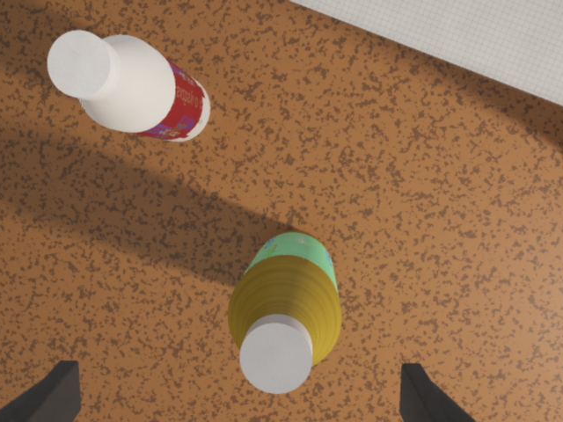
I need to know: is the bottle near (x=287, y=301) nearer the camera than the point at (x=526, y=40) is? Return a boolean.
true
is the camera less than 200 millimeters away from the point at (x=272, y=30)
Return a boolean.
false
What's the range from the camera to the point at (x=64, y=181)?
Roughly 40.7 centimeters.
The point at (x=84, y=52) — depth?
Roughly 22.8 centimeters.
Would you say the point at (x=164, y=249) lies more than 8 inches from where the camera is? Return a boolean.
true
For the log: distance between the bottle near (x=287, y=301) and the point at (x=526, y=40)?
They're about 111.7 centimeters apart.
